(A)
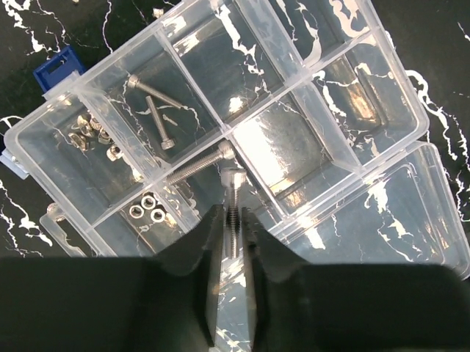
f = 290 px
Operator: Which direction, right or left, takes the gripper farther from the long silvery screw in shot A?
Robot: Right.
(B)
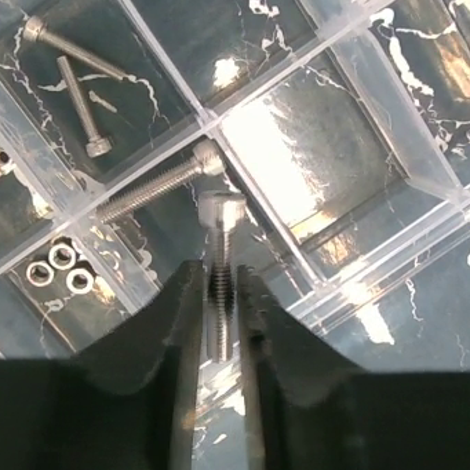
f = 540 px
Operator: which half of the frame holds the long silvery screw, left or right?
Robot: Left.
